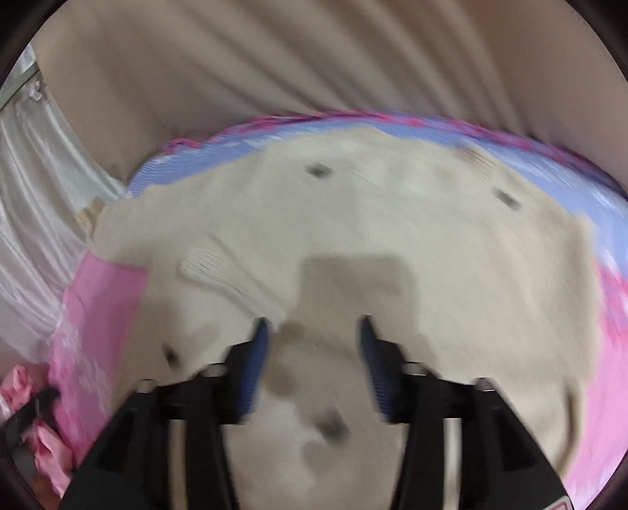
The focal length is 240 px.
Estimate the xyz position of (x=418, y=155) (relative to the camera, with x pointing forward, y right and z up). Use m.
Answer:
(0.229, 0.114, 0.119)

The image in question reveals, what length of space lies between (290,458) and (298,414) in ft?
0.12

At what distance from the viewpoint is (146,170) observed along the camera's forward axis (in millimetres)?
412

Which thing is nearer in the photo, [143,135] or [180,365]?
[180,365]

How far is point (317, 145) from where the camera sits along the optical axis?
10.49 inches

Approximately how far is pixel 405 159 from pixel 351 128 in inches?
4.15

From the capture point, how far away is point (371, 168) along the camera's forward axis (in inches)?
9.31

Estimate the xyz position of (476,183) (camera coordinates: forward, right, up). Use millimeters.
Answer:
(199, 166, 83)

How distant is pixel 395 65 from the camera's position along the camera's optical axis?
21.6 centimetres

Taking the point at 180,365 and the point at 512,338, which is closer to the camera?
the point at 512,338

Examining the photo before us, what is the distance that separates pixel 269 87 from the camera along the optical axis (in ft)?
1.00

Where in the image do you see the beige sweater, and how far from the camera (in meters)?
(431, 274), 0.178 meters

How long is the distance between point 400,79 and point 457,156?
0.13m

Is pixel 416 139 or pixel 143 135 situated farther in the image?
pixel 143 135

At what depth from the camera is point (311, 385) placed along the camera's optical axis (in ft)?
0.53

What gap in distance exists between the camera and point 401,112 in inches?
11.58

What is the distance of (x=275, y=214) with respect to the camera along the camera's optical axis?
0.789 feet

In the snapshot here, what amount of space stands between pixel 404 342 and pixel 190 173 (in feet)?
1.23
